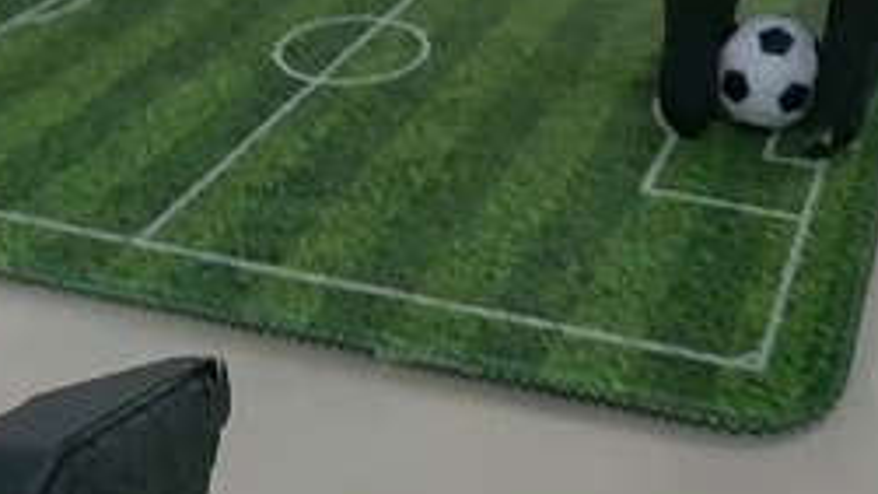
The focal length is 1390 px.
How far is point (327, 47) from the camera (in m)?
0.294
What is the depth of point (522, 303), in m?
0.213
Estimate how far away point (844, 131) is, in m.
0.259
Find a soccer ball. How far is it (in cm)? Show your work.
Position in the image: (771, 61)
Edge pixels: (769, 19), (769, 127)
Size in the image = 127 - 19 = 108 px
Real size ≈ 2.1 cm
Distance from the camera = focal length * real size / size in the image = 1390 * 2.1 / 108 = 27.0 cm
